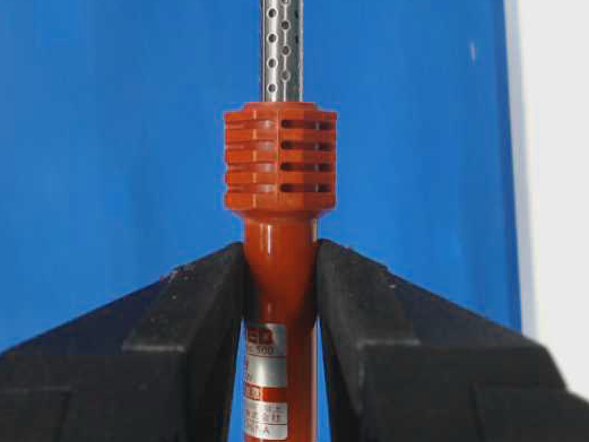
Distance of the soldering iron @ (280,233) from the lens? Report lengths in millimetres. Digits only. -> 148
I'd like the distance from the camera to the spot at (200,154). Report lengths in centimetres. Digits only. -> 28.3
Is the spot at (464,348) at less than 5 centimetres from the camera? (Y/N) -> N
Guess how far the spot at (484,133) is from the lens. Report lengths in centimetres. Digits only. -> 29.0
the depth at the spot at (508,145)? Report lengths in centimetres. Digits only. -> 29.1
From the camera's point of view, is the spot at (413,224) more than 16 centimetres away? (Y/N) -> Y
